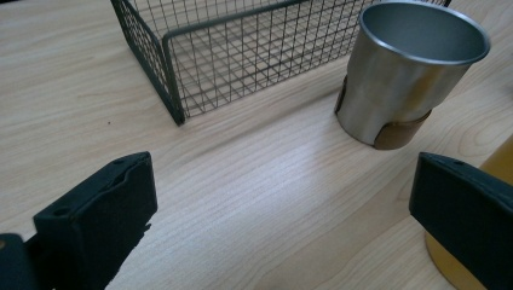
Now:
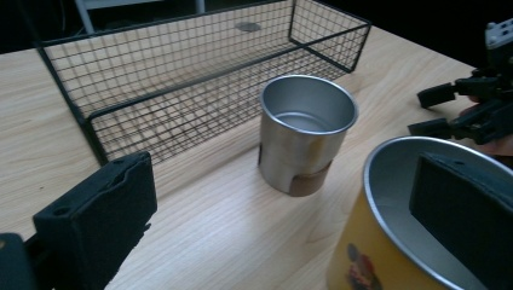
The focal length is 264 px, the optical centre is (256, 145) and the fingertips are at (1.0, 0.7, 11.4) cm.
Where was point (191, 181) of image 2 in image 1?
[261, 126]
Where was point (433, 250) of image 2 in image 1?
out of view
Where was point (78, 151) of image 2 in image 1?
[141, 89]
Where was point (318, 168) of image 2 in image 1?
[417, 115]
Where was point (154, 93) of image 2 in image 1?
[233, 15]
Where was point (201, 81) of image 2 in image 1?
[282, 6]
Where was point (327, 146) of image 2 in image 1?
[438, 85]
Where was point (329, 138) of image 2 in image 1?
[444, 73]
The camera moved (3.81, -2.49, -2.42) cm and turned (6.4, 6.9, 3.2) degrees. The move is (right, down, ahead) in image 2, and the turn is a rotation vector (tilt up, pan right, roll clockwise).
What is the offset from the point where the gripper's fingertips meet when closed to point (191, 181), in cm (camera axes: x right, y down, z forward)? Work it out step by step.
Same point in image 1: (261, 126)
Lens distortion: small
Corrected for the turn = (261, 126) rotated by (-6.4, -6.9, -3.2) degrees = (229, 156)
Parallax in x = 229 - 191 = 38 px
Pixels from centre = 229 - 256 = -27 px
Depth = (focal length * move right - pixels from centre * move ahead) / parallax = (264 * 3.81 - (-27) * (-2.42)) / 38 = (1005.84 - 65.34) / 38 = 940.5 / 38 = 24.8 cm
Right of the camera = (x - centre x) * depth / focal length = (191 - 256) * 24.8 / 264 = -6.1 cm
Down from the camera = (y - centre y) * depth / focal length = (181 - 145) * 24.8 / 264 = 3.4 cm
From the fingertips = (right, down, depth) - fingertips = (-6.1, 3.4, 24.8) - (1.0, 0.7, 11.4) = (-7.1, 2.7, 13.4) cm
Between the fingers? no
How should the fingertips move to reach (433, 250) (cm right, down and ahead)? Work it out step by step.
Same point in image 1: out of view, so can't triangulate
Estimated depth: about 17.2 cm
Right of the camera: about 11.7 cm
Down from the camera: about 7.0 cm
From the fingertips = (right, down, depth) - fingertips = (11.7, 7.0, 17.2) - (1.0, 0.7, 11.4) = (10.7, 6.3, 5.8) cm
Between the fingers? no
